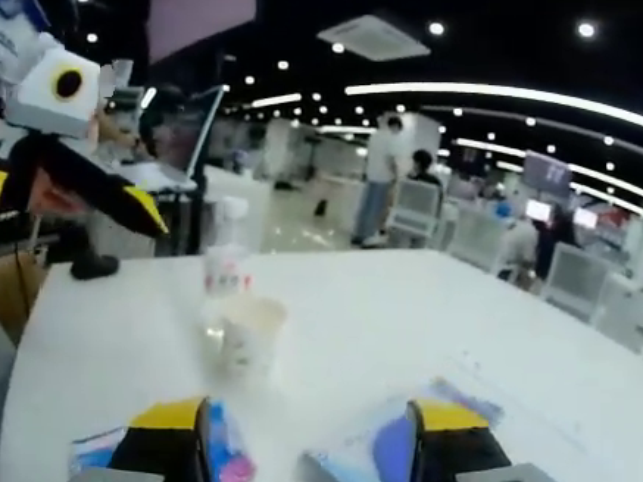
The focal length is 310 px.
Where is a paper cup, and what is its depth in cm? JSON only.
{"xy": [252, 321], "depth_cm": 29.9}
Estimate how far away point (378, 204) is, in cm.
354.4
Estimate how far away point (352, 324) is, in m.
0.488
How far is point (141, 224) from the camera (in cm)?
19.7
